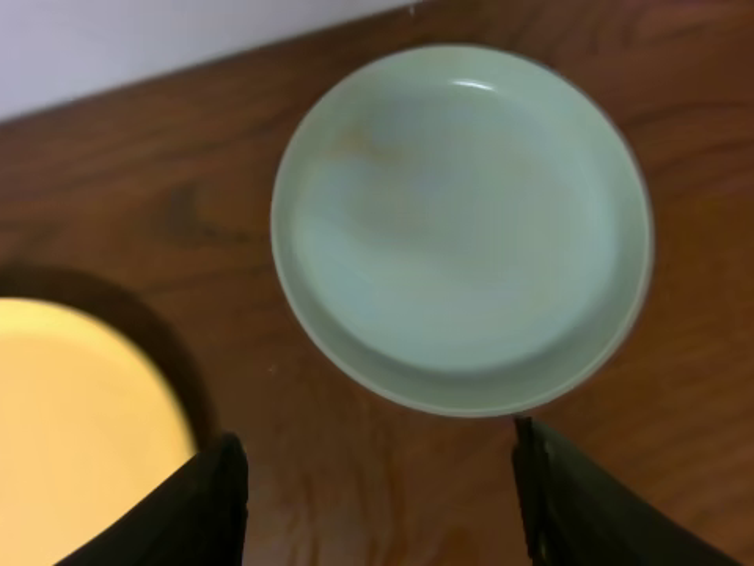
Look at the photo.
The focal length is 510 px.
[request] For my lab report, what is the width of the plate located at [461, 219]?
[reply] The width of the plate located at [461, 219] is 19.6 centimetres.
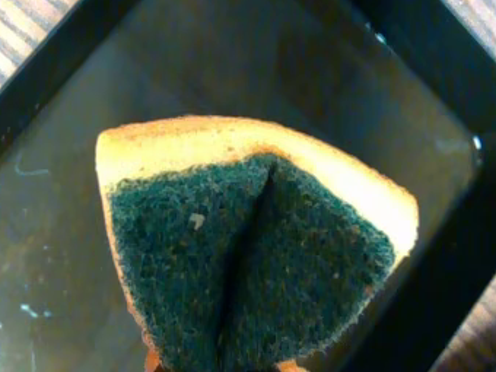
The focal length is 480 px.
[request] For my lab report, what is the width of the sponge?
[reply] The width of the sponge is 4.6 centimetres.
